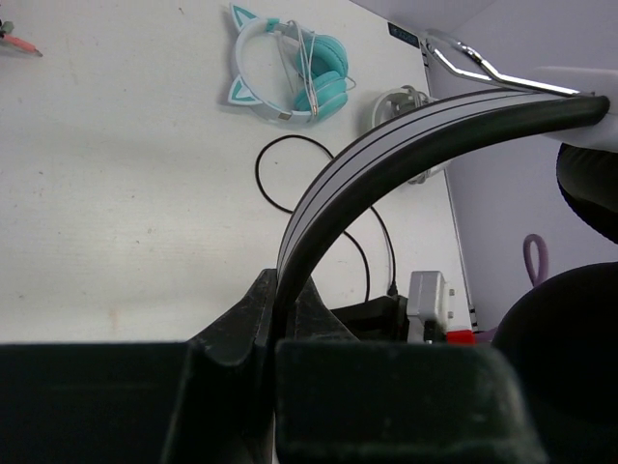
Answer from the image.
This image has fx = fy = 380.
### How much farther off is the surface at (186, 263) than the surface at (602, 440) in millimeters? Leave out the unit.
341

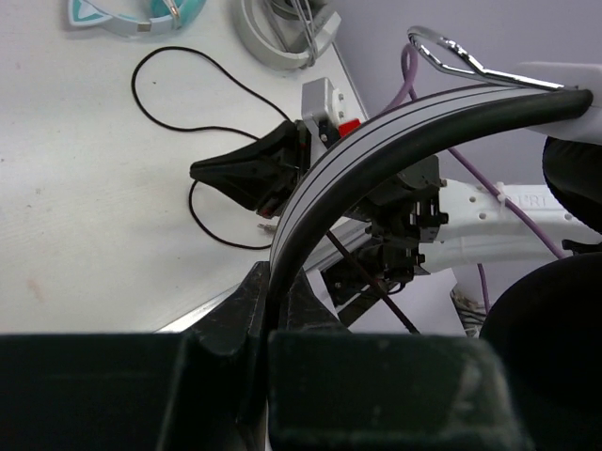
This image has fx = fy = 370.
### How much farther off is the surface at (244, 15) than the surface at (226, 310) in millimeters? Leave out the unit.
518

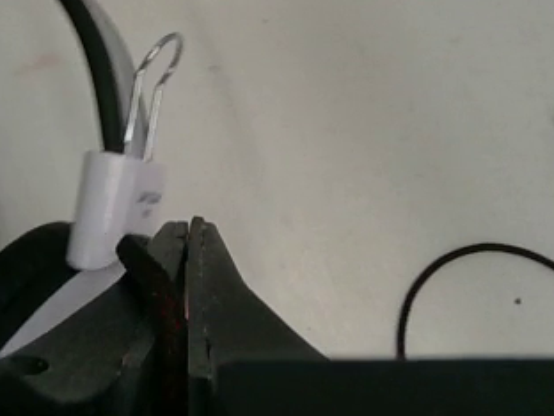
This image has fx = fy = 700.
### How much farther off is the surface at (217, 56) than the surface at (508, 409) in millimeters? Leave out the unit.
388

